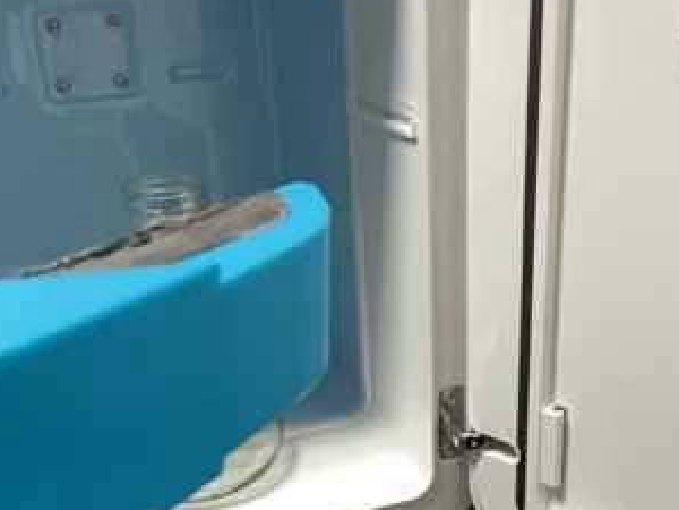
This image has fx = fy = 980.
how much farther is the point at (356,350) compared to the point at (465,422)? 7.6 cm.
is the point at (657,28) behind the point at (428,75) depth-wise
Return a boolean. False
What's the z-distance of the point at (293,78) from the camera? 52.6 cm.
